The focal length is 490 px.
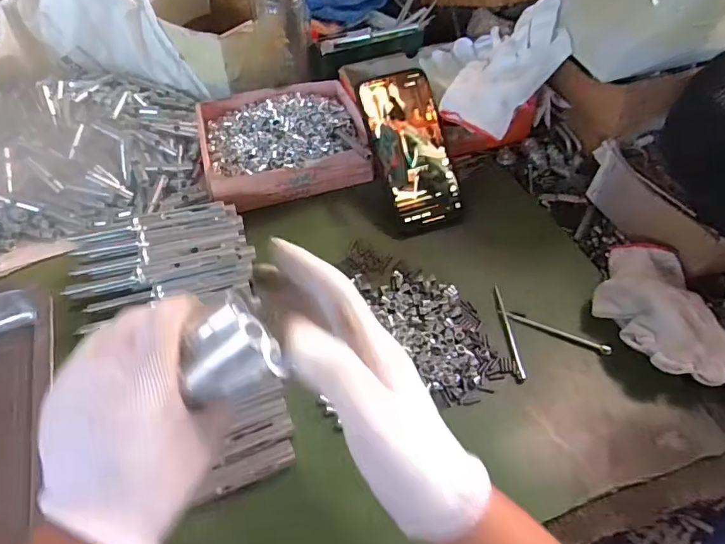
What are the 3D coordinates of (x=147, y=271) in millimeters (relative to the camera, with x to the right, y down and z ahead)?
(-185, 0, 405)

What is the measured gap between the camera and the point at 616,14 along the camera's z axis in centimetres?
43.3

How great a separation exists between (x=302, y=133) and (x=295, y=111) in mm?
37

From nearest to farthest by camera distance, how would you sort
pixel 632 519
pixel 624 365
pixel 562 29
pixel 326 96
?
1. pixel 632 519
2. pixel 624 365
3. pixel 562 29
4. pixel 326 96

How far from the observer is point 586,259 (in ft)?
1.506

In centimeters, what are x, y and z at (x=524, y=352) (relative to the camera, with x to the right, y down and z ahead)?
(13.0, 6.5, 41.1)

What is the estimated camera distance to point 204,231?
1.457 ft

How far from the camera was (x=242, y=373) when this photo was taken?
24.0 cm

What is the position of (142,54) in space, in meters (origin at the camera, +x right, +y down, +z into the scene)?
(-0.282, -0.278, 0.600)

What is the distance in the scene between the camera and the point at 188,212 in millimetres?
454

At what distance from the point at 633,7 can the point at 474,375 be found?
329mm

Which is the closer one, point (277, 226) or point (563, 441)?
point (563, 441)

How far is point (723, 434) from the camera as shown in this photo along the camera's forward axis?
379 mm

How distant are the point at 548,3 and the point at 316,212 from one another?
30.8cm

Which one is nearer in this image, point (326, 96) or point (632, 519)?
point (632, 519)

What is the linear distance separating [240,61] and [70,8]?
0.221 metres

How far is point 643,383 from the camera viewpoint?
405 mm

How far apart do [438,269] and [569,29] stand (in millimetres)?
261

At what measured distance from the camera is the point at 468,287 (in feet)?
1.504

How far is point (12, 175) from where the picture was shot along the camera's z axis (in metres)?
0.488

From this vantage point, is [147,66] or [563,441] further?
[147,66]

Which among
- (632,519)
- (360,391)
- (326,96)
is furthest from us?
(326,96)

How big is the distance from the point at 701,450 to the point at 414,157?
1.088ft
